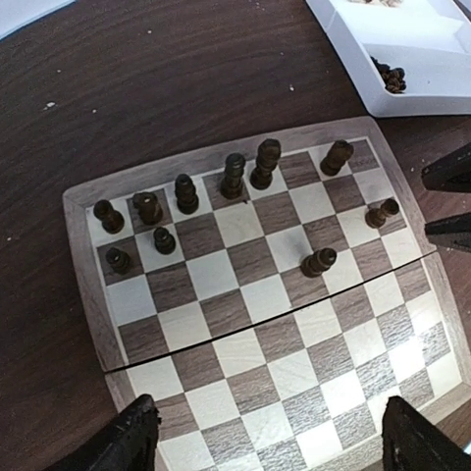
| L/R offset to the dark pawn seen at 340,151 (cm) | 5.1 right |
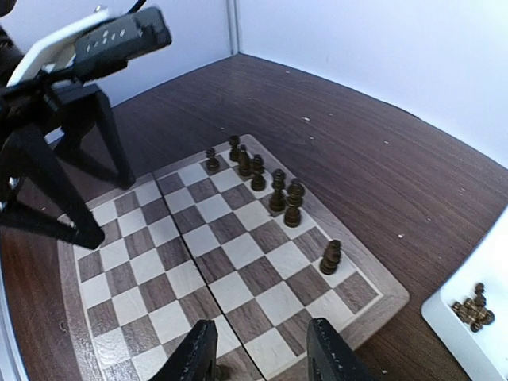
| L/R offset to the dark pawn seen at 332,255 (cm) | 5.6 right |
